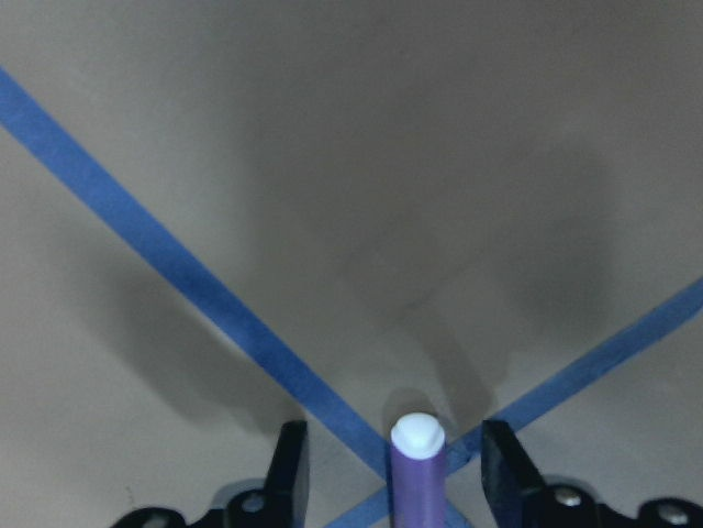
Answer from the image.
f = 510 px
1. Between point [573, 26] and the pen located at [417, 472], what's the distance?
Somewhere around 0.118 m.
2. Tell me the distance from the camera to point [685, 235].
The camera is 0.134 m from point [685, 235].
3. Depth to the pen located at [417, 472], please.
0.140 m, roughly.
4. Does point [84, 24] appear closer to the camera than point [125, 369] in this picture? (yes/no)
yes
5. Point [623, 172] is less than 0.07 m from camera, true? (yes/no)
no
